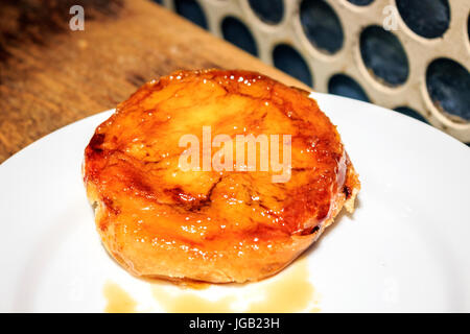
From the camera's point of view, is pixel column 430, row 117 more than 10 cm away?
yes
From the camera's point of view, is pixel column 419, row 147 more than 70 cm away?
no
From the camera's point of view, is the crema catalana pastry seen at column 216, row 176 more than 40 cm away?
no
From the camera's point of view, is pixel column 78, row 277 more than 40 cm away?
no
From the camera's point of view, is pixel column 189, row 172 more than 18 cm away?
yes
